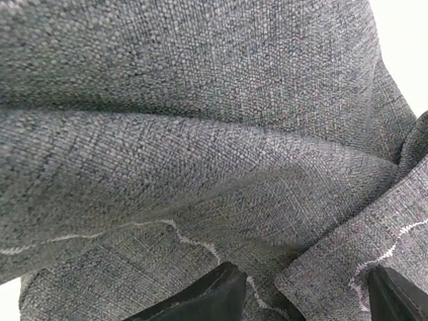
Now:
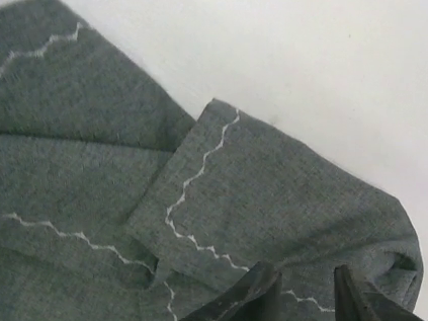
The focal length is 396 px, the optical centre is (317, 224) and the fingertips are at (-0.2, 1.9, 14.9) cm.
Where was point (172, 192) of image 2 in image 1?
[377, 241]
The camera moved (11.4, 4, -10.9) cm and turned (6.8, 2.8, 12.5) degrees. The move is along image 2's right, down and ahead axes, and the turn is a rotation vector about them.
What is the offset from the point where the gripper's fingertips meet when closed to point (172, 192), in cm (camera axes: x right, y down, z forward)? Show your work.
In image 1: (377, 241)
Lens distortion: small
Corrected for the turn = (377, 241) rotated by (-6.8, -2.8, -12.5) degrees = (365, 276)
Parallax in x = 365 − 172 = 193 px
Pixels from centre = 365 − 317 = 48 px
Depth = (focal length × move right − pixels from centre × move ahead) ÷ parallax = (396 × 11.4 − 48 × (-10.9)) ÷ 193 = (4514.4 − (-523.2)) ÷ 193 = 5037.6 ÷ 193 = 26.1 cm
Right of the camera = (x − centre x) × depth ÷ focal length = (172 − 317) × 26.1 ÷ 396 = -9.6 cm
Down from the camera = (y − centre y) × depth ÷ focal length = (192 − 224) × 26.1 ÷ 396 = -2.1 cm
From the fingertips = (right, down, depth) − fingertips = (-9.6, -2.1, 26.1) − (-0.2, 1.9, 14.9) = (-9.4, -4.0, 11.2) cm
Would the fingertips close on that exact spot? no
